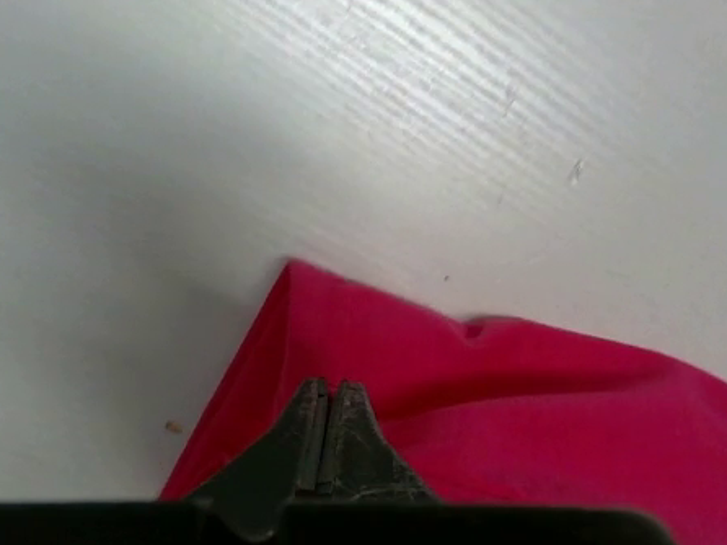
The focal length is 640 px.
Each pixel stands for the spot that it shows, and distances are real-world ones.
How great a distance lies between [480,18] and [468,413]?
12.0 centimetres

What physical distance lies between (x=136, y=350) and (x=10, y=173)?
0.202 feet

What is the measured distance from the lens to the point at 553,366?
21.6 centimetres

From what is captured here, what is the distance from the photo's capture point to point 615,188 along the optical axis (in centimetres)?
20.8

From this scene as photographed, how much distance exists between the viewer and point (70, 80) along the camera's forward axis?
176 mm

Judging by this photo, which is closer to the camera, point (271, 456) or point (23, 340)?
point (271, 456)

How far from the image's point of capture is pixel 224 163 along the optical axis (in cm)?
18.8

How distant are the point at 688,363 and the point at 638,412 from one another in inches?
1.13

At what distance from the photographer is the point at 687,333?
0.226m

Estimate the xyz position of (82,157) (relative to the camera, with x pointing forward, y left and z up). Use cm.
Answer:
(18.1, 7.9, 3.2)

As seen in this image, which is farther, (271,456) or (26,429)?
(26,429)

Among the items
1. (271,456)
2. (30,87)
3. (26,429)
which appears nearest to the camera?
(271,456)

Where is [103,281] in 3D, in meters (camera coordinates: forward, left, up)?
(0.191, 0.078, -0.003)

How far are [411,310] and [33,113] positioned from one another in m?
0.122

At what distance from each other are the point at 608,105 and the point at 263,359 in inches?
5.21

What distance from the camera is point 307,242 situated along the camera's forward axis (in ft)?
0.648

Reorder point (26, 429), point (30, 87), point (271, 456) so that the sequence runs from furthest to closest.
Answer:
point (26, 429)
point (30, 87)
point (271, 456)

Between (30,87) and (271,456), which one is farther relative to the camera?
(30,87)

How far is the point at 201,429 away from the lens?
0.207 metres

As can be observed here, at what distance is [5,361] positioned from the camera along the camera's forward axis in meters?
0.193

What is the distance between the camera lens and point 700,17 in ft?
0.647

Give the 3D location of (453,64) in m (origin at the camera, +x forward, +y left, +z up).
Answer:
(0.190, -0.026, 0.060)

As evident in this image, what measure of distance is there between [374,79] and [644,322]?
124 millimetres
